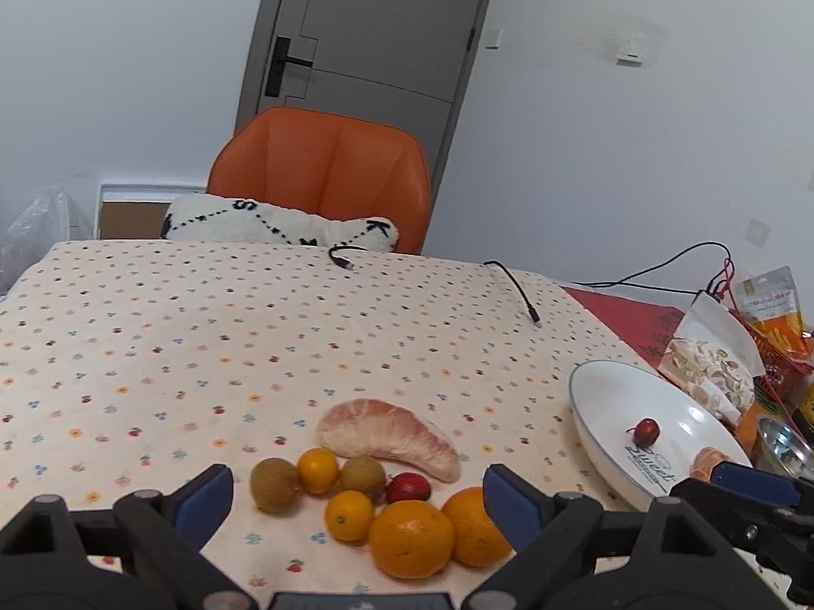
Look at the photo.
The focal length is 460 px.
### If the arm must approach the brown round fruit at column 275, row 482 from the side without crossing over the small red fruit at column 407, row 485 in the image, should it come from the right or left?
left

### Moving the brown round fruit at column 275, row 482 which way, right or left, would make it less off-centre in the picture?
right

